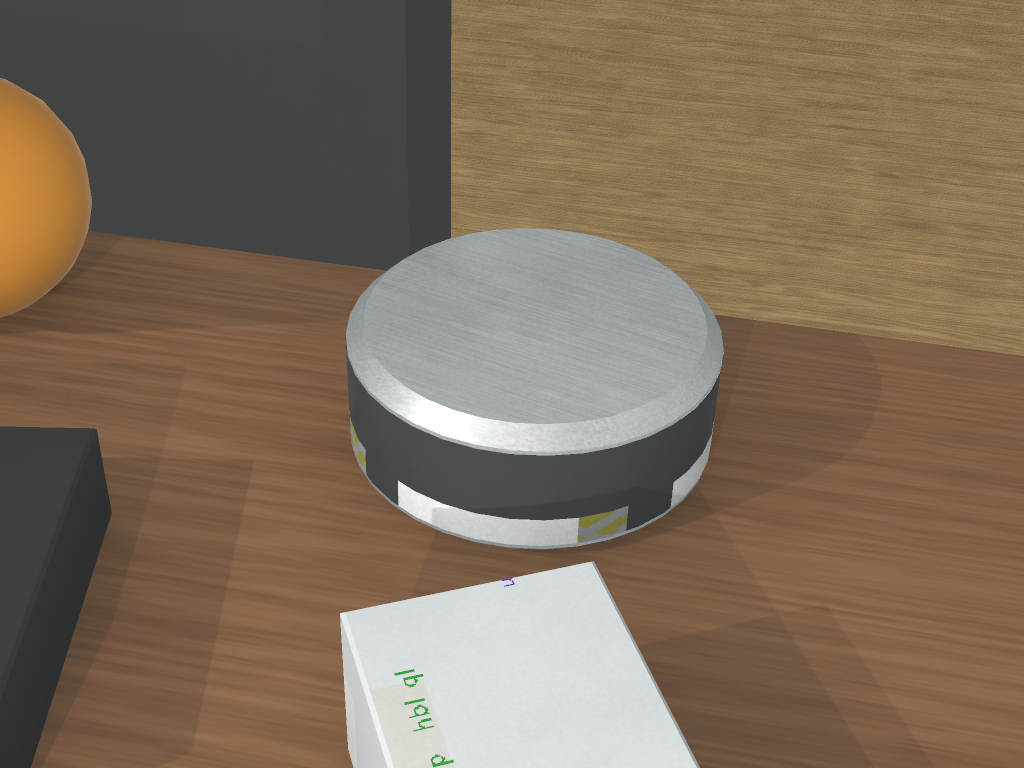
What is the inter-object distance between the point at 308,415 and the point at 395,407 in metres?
0.054

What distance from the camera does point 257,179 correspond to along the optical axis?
5.174ft

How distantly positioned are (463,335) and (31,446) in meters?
0.094

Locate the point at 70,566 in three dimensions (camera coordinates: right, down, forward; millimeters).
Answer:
(-88, 36, 298)

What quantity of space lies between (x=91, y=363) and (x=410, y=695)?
16.9 cm

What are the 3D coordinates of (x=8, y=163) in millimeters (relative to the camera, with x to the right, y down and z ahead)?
(-120, -52, 355)

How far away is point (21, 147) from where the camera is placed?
0.358 meters

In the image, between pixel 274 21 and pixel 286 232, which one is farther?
pixel 286 232

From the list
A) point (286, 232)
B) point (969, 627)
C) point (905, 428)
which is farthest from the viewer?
point (286, 232)

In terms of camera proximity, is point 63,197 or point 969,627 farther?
point 63,197

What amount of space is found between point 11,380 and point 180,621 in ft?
0.320

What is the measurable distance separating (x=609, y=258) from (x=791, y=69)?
6.612 feet

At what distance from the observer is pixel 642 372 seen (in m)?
0.319

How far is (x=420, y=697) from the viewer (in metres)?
0.242

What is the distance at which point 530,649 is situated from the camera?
9.88 inches

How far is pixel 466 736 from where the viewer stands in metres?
0.236

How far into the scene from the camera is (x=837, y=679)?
29.8cm

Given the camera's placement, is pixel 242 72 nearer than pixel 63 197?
No

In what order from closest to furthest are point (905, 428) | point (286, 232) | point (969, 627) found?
point (969, 627) → point (905, 428) → point (286, 232)

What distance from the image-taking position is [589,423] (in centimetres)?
30.5

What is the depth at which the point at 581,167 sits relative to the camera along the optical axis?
2014mm

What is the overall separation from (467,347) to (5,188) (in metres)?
0.121

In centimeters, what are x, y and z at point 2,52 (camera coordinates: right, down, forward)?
(-52.8, -34.4, 154.7)
